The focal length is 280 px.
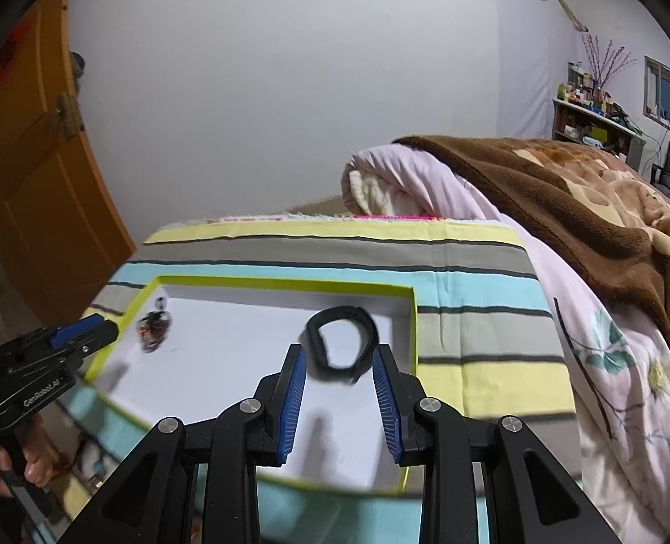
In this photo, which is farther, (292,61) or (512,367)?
(292,61)

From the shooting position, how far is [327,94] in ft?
3.401

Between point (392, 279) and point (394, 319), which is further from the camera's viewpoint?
point (392, 279)

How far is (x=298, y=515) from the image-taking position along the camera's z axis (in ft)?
0.387

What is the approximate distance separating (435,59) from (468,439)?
1.536 metres

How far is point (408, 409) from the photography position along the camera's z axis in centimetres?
7.5

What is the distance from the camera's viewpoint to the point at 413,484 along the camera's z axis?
0.126 meters

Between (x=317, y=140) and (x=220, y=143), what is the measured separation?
0.438 meters

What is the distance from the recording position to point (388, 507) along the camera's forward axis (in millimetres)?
117

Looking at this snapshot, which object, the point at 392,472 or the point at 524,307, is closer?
the point at 392,472

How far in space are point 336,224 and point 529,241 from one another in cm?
28.3

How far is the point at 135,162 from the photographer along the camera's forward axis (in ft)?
3.124

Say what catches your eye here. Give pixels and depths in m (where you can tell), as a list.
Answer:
- orange door [34,172]
- black wristband [341,342]: 0.216 m
- rolled pink quilt [411,185]: 0.495 m

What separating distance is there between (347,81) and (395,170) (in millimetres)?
813

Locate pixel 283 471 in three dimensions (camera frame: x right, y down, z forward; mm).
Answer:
(-34, 128, 141)

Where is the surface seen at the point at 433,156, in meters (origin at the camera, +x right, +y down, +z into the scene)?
(0.205, -0.243, 0.515)

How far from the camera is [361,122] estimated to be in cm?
115.9

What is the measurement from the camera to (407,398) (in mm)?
79
